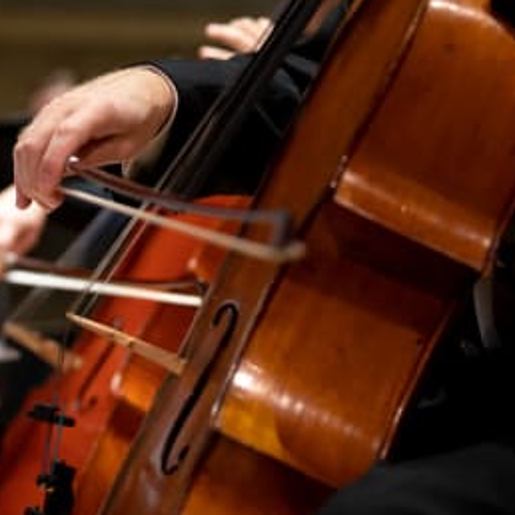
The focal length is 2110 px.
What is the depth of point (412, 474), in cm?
140.8
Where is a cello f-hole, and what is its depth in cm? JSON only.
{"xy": [196, 392], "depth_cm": 151.2}
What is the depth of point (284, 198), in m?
1.52
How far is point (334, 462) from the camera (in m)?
1.48
